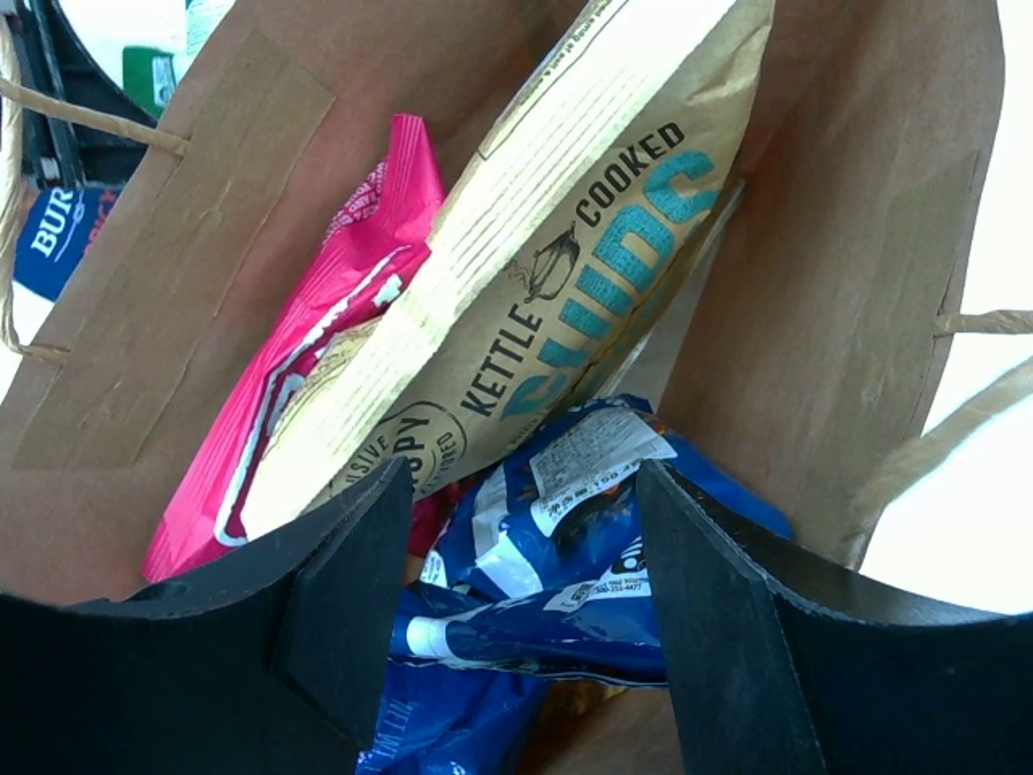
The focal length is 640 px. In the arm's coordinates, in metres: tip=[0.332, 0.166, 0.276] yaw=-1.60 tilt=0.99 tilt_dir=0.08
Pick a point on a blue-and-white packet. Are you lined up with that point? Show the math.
Blue-and-white packet: at (547, 565)
Where the gripper would land if lowered straight down: (566, 469)
Error right in the picture ~ -0.002 m
Error up in the picture ~ -0.030 m
Picture right, in the arm's axes = (cos(yaw), sin(yaw)) = (cos(-1.60), sin(-1.60)) = (-0.029, -1.000)
Picture up, in the arm's axes = (-sin(yaw), cos(yaw)) = (1.000, -0.029)
Move = error right * picture right + error up * picture up = -0.002 * (-0.029, -1.000) + (-0.030) * (1.000, -0.029) = (-0.030, 0.003) m
Target = tip + move = (0.332, 0.166) + (-0.030, 0.003) = (0.302, 0.169) m
Distance to move = sqrt((-0.030)**2 + 0.003**2) = 0.030 m
Lined up (within 0.02 m)? 0.030 >= 0.02, so no
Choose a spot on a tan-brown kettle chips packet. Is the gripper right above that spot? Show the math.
Tan-brown kettle chips packet: at (547, 275)
Where the gripper would land if lowered straight down: (566, 469)
Error right in the picture ~ 0.002 m
Error up in the picture ~ 0.055 m
Picture right, in the arm's axes = (cos(yaw), sin(yaw)) = (cos(-1.60), sin(-1.60)) = (-0.029, -1.000)
Picture up, in the arm's axes = (-sin(yaw), cos(yaw)) = (1.000, -0.029)
Move = error right * picture right + error up * picture up = 0.002 * (-0.029, -1.000) + 0.055 * (1.000, -0.029) = (0.055, -0.004) m
Target = tip + move = (0.332, 0.166) + (0.055, -0.004) = (0.387, 0.162) m
Distance to move = sqrt(0.055**2 + (-0.004)**2) = 0.055 m
Lined up (within 0.02 m)? 0.055 >= 0.02, so no
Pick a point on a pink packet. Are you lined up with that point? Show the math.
Pink packet: at (347, 307)
Where the gripper would land if lowered straight down: (566, 469)
Error right in the picture ~ -0.073 m
Error up in the picture ~ 0.056 m
Picture right, in the arm's axes = (cos(yaw), sin(yaw)) = (cos(-1.60), sin(-1.60)) = (-0.029, -1.000)
Picture up, in the arm's axes = (-sin(yaw), cos(yaw)) = (1.000, -0.029)
Move = error right * picture right + error up * picture up = -0.073 * (-0.029, -1.000) + 0.056 * (1.000, -0.029) = (0.058, 0.071) m
Target = tip + move = (0.332, 0.166) + (0.058, 0.071) = (0.390, 0.237) m
Distance to move = sqrt(0.058**2 + 0.071**2) = 0.092 m
Lined up (within 0.02 m)? 0.092 >= 0.02, so no
